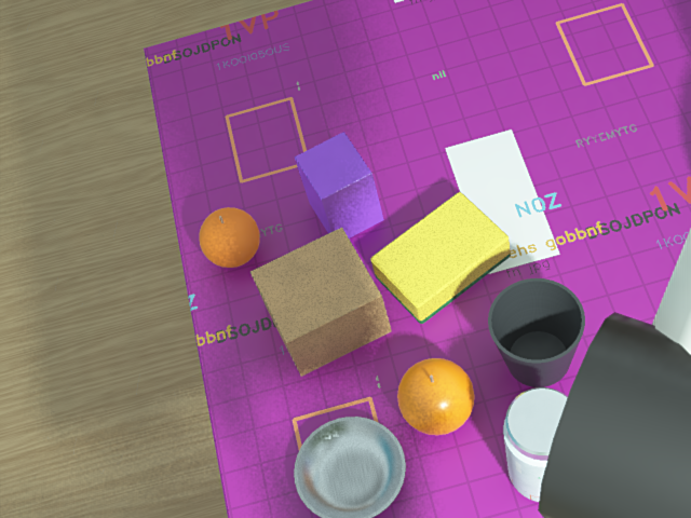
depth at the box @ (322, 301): 109.6cm.
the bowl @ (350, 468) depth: 108.0cm.
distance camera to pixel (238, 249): 117.7cm.
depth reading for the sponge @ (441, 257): 114.2cm.
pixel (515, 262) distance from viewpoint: 116.7cm.
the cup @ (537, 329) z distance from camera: 111.8cm.
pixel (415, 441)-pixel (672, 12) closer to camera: Pixel (415, 441).
